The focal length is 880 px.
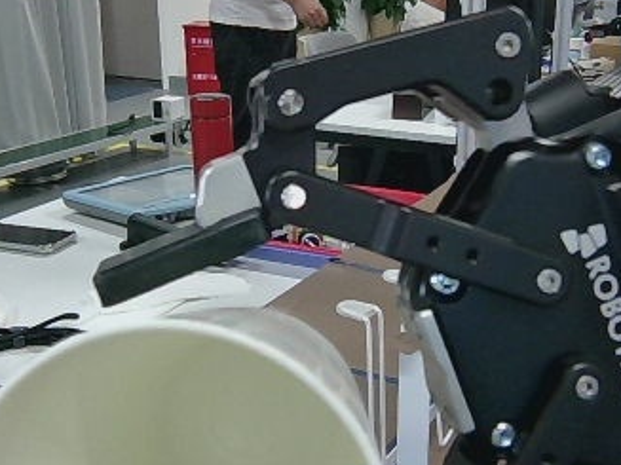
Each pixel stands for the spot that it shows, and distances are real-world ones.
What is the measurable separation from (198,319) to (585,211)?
0.281 feet

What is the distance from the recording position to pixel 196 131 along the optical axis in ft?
4.48

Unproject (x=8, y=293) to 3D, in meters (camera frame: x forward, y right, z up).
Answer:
(1.204, -0.409, -0.082)

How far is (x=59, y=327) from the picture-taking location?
3.511 ft

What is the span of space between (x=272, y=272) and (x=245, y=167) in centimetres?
108.9

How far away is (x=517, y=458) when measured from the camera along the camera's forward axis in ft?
0.62

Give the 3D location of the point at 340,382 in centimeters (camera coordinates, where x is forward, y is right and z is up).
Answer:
(16.7, 0.6, -2.8)

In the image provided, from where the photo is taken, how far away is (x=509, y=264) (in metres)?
0.18

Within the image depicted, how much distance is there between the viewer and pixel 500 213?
187 mm

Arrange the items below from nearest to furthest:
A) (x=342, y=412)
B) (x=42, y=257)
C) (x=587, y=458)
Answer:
(x=342, y=412) → (x=587, y=458) → (x=42, y=257)

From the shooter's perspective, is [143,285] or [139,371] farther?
[139,371]

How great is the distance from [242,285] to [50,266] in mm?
296

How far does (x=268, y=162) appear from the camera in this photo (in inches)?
7.08

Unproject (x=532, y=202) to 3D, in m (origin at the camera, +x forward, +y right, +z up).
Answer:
(0.187, 0.048, 0.007)

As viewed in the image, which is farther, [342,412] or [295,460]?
[295,460]

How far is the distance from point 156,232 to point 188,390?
44.84 inches

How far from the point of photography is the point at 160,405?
21.1cm

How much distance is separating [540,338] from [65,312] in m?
1.02

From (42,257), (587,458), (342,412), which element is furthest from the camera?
(42,257)

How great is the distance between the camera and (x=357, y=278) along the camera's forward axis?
3.429 ft

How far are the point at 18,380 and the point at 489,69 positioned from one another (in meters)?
0.11

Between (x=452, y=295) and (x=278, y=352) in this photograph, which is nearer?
(x=278, y=352)

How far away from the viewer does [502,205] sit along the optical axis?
0.19m
